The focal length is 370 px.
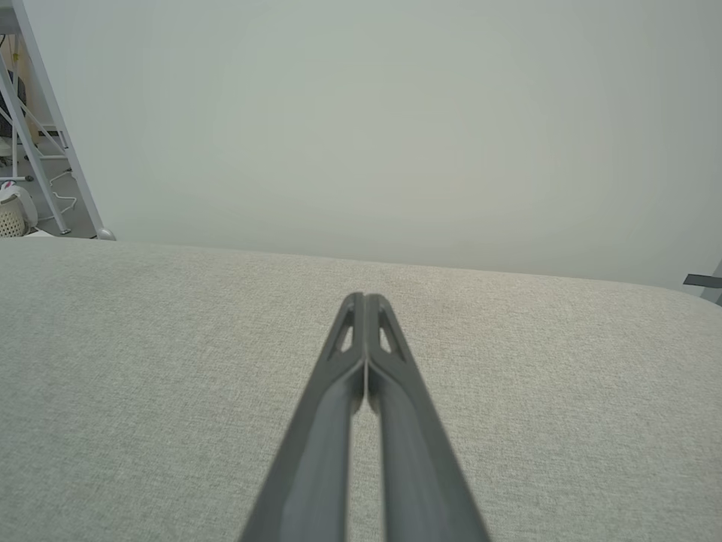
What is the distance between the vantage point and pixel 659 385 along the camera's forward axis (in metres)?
0.28

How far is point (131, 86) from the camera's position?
58.2 cm

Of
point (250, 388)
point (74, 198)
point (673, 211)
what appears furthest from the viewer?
point (74, 198)

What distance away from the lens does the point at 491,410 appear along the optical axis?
256 mm

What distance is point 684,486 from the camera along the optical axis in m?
0.22

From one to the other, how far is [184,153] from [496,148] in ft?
1.67

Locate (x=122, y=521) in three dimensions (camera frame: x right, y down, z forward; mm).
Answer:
(-129, 135, 191)

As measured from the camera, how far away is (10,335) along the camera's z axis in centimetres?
30.7

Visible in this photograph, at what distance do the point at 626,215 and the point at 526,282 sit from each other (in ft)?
0.82

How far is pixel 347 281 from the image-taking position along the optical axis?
0.40 m

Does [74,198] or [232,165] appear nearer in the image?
[232,165]

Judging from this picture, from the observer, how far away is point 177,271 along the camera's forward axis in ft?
1.32

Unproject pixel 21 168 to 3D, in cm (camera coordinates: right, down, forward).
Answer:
(-174.0, -52.3, 179.0)

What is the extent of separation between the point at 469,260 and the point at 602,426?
387 millimetres

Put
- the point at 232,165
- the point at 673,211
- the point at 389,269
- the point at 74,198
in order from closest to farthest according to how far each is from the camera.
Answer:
the point at 389,269, the point at 673,211, the point at 232,165, the point at 74,198

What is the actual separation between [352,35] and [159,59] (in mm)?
308

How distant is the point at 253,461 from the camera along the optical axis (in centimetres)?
22.0

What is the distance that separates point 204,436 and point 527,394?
0.730 ft

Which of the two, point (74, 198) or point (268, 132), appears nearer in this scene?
point (268, 132)

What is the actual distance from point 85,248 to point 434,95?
500 mm

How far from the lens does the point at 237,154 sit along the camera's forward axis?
1.990ft

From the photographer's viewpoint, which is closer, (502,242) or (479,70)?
(479,70)

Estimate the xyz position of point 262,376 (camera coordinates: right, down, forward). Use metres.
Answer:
(-0.074, 0.079, 0.273)
